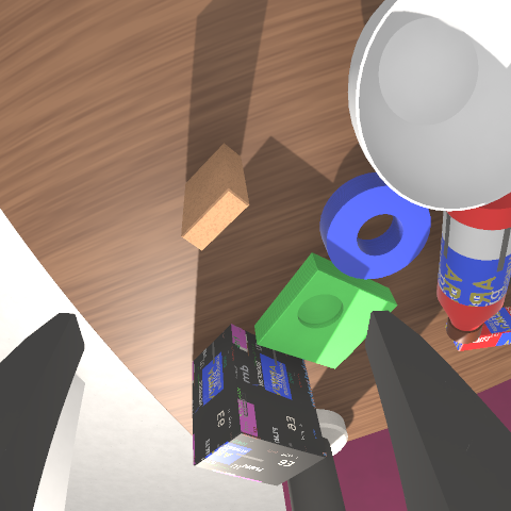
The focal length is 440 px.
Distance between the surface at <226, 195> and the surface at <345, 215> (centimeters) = 9.1
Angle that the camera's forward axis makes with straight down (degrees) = 36
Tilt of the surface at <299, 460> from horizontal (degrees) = 0
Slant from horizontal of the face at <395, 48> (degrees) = 0
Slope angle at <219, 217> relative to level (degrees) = 0
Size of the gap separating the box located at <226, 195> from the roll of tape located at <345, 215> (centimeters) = 6.4
